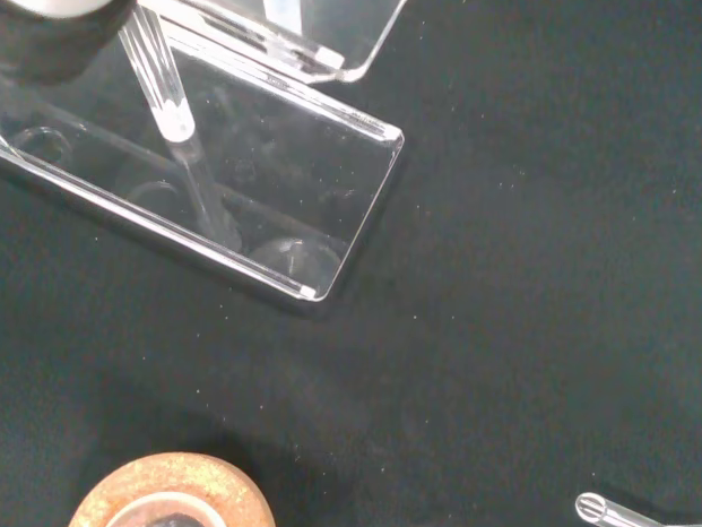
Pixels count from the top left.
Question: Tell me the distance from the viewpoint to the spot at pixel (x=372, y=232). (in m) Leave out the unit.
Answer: 0.325

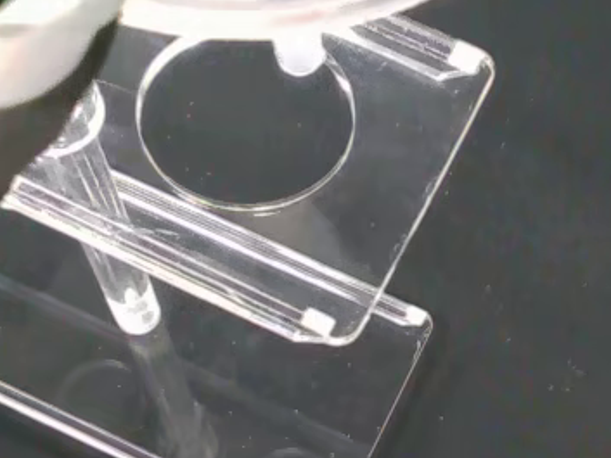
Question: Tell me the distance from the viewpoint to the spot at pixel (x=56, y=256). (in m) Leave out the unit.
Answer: 0.408

